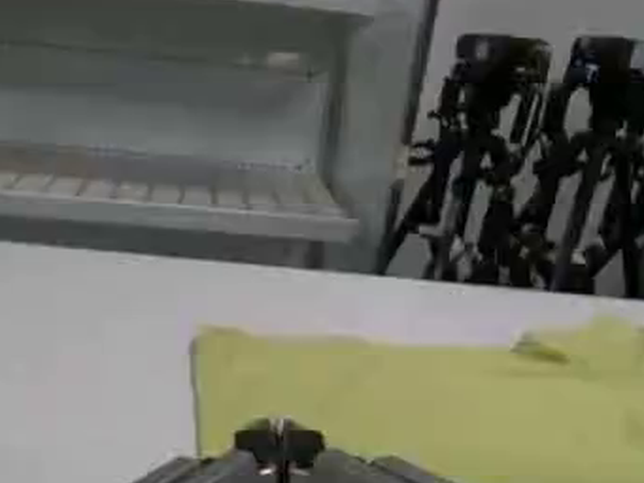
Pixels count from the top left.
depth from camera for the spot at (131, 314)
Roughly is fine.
48 centimeters
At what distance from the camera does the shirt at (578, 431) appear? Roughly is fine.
42 centimeters
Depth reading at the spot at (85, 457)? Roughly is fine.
31 centimeters
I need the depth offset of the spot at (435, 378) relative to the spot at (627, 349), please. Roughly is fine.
-10 centimeters
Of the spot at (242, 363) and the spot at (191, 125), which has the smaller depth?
the spot at (242, 363)
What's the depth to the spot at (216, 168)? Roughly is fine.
130 centimeters
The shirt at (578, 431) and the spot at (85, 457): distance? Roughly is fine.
31 centimeters
